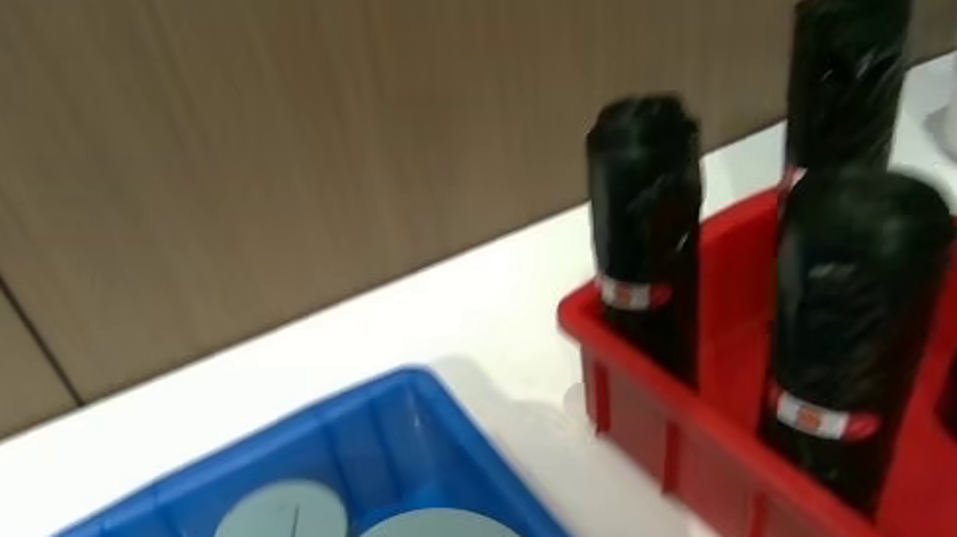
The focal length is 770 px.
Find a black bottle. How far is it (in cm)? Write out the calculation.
Pixel: (643, 147)
Edges: (593, 245), (699, 239)
Apparent span = sqrt((699 - 593)**2 + (245 - 239)**2) = 106 px
True span ~ 4.0 cm
Distance from the camera = focal length * true span / apparent span = 770 * 4.0 / 106 = 29.1 cm
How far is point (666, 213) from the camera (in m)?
0.281
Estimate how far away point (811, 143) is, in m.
0.331
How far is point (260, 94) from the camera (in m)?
0.416
